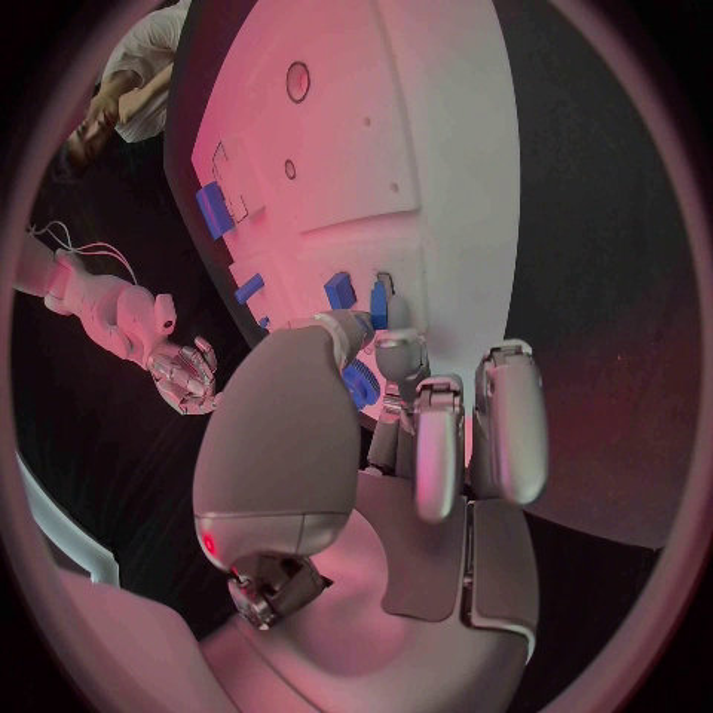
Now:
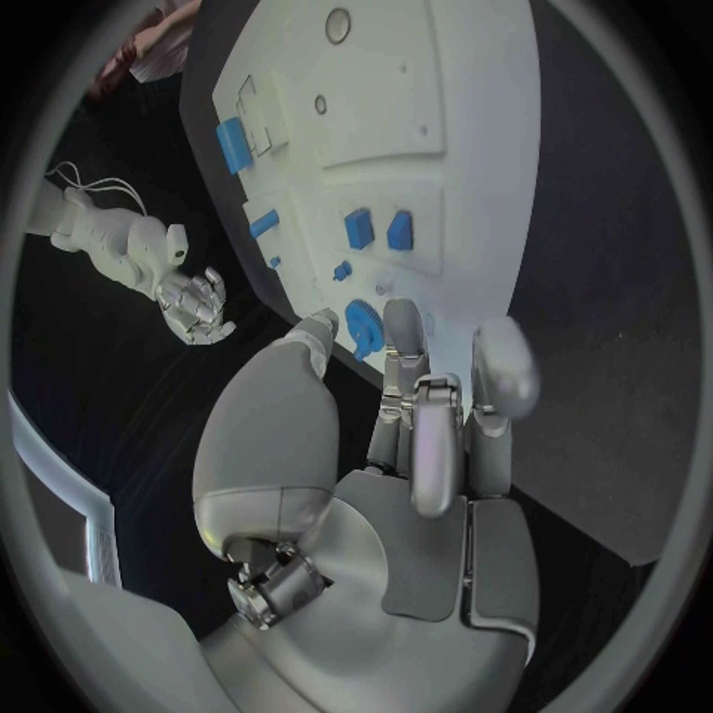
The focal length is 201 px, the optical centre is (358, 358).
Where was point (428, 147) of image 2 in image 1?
[402, 205]
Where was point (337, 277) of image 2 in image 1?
hidden
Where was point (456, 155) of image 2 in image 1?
[431, 208]
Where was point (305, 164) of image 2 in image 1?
[283, 229]
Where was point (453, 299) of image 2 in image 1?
[442, 351]
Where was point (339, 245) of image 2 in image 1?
[324, 308]
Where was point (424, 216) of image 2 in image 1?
[404, 274]
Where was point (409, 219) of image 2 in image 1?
[389, 279]
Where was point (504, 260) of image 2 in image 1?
[490, 307]
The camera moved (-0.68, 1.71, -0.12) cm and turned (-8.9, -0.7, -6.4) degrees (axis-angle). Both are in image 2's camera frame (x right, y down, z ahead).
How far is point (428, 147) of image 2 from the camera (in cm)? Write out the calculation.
In image 1: (402, 205)
Lens distortion: too large to triangulate
Estimated depth ≈ 8.5 cm
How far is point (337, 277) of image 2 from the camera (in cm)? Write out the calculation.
In image 1: hidden, so can't triangulate
Estimated depth ≈ 20.8 cm
